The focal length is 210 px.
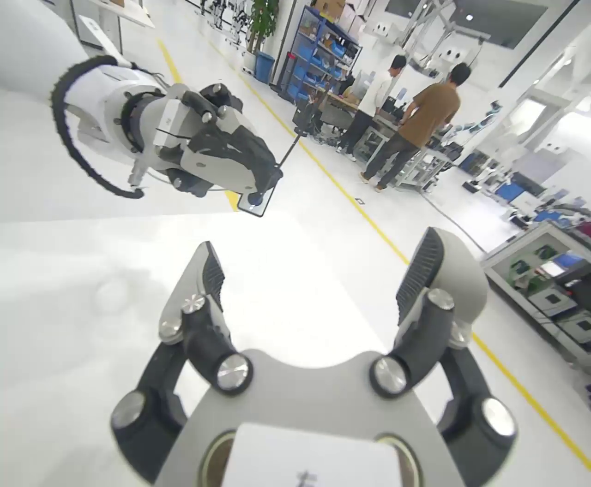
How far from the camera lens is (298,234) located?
64.1cm

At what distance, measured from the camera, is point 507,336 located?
1940 mm

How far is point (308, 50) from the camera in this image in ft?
13.732

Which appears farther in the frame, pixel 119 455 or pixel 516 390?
pixel 516 390

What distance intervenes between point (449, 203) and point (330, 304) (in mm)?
4894

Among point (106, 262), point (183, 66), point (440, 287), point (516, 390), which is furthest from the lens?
point (183, 66)

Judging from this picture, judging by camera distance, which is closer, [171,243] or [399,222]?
[171,243]

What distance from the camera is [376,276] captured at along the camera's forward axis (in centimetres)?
176.1

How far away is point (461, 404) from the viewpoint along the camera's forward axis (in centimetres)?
6.1

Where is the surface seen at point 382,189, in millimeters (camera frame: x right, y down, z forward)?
(1173, -637, 3455)

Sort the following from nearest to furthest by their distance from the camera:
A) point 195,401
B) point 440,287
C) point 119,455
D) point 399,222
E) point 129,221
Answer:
point 440,287
point 119,455
point 195,401
point 129,221
point 399,222

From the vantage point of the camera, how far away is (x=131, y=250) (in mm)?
379

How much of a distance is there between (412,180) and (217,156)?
14.550 ft

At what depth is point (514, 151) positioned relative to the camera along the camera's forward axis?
5.008 meters

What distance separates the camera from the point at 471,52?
136.12 inches

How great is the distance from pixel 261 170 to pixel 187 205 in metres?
1.357

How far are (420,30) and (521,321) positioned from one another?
434.4 cm

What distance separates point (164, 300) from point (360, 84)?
451.5 cm

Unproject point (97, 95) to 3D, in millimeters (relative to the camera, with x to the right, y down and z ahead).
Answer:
(-195, -120, 186)

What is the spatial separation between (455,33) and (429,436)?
17.945 ft

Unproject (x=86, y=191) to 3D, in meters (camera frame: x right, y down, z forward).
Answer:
(-1.047, -0.168, 0.948)

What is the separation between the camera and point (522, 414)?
1.359 m

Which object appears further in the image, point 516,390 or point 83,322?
point 516,390
